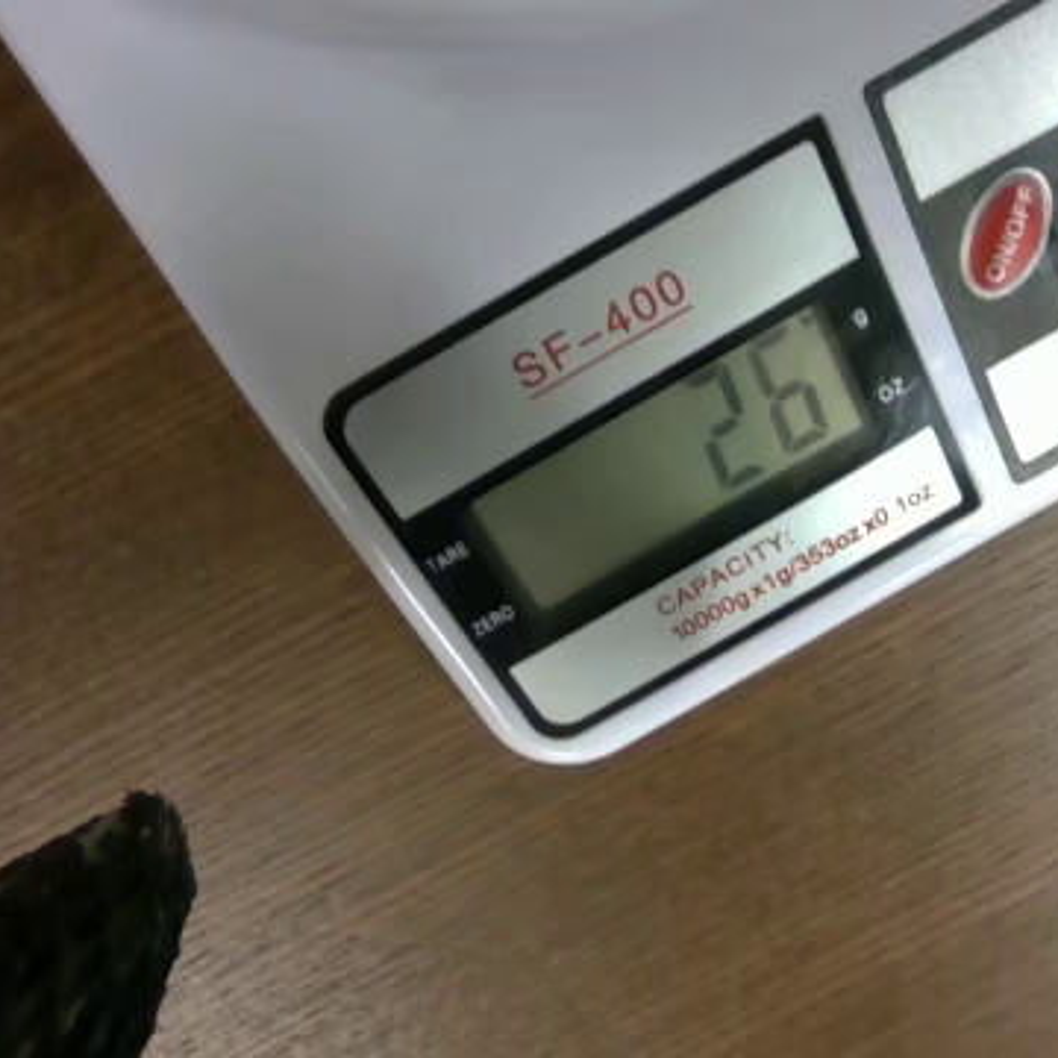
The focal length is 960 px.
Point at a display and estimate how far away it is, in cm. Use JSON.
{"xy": [753, 415], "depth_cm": 12.1}
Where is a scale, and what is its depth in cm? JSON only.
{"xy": [700, 295], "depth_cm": 11.4}
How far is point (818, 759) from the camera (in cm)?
15.6
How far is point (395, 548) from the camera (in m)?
0.12
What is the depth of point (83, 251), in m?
0.12
